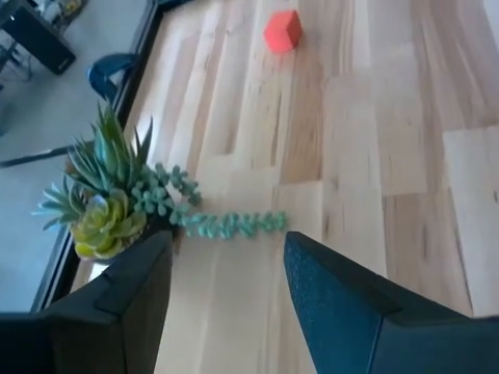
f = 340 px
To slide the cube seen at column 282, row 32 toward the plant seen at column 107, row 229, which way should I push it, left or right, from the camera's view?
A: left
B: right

A

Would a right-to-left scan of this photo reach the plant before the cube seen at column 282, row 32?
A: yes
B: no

B

